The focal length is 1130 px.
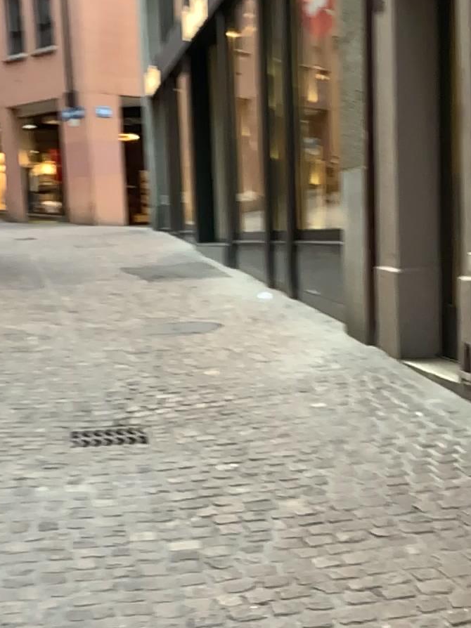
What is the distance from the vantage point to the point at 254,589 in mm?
3380

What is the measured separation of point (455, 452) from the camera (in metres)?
4.80

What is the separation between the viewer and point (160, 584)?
3440 millimetres

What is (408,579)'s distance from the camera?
3.41m

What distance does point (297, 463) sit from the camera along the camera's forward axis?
4694 millimetres

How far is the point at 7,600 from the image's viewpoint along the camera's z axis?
332cm
